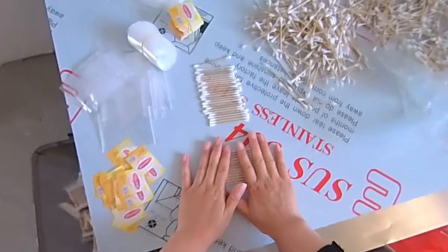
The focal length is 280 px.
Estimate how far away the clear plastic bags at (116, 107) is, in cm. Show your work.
Opposite edges: (61, 89), (169, 89)
Real span ≈ 19.2 cm
Span in the image = 169 − 61 = 108 px
Distance = focal length × real span ÷ span in the image = 280 × 19.2 ÷ 108 = 49.8 cm
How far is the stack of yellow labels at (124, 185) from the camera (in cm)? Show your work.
Opposite edges: (147, 148), (114, 225)
Real span ≈ 14.4 cm
Span in the image = √((147 − 114)² + (225 − 148)²) = 84 px
Distance = focal length × real span ÷ span in the image = 280 × 14.4 ÷ 84 = 48.0 cm
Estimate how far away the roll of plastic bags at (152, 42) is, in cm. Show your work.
Opposite edges: (131, 24), (174, 63)
Real span ≈ 10.4 cm
Span in the image = √((174 − 131)² + (63 − 24)²) = 58 px
Distance = focal length × real span ÷ span in the image = 280 × 10.4 ÷ 58 = 50.2 cm
